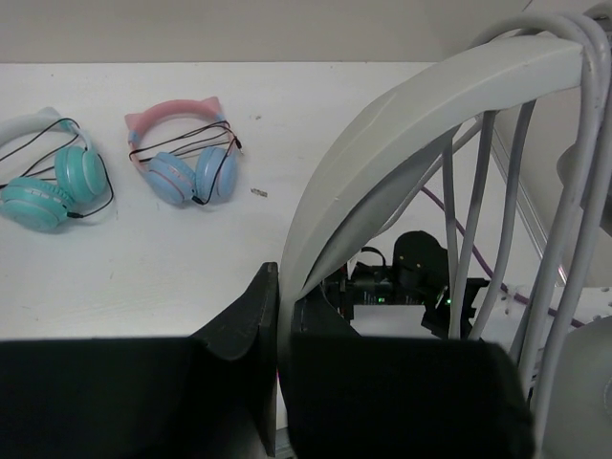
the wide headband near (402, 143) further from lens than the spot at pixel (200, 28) No
